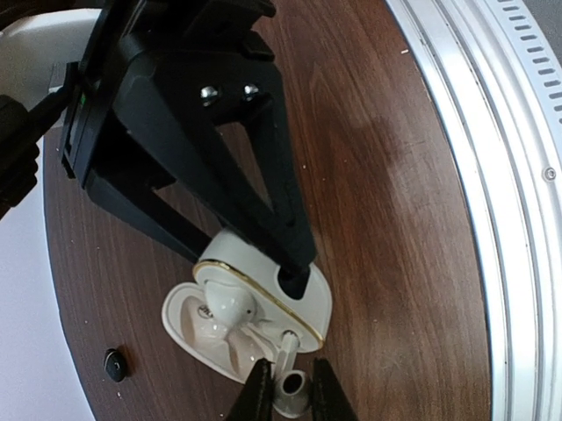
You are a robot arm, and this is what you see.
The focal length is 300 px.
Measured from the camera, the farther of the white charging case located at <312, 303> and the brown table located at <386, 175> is the brown table.
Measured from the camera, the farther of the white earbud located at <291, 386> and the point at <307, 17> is the point at <307, 17>.
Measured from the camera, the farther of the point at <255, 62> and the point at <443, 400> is the point at <443, 400>.
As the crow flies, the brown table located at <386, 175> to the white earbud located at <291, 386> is one hundred eighty millimetres.
